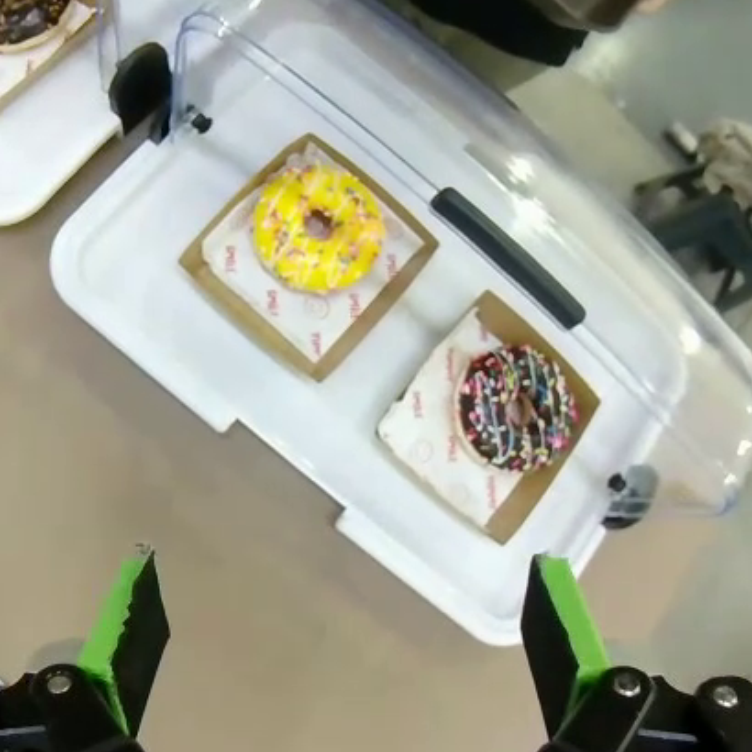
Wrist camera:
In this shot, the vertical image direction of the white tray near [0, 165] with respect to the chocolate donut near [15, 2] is down.
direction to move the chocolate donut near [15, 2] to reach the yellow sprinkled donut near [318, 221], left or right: right
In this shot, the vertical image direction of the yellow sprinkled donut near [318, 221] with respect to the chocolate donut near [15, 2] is down.
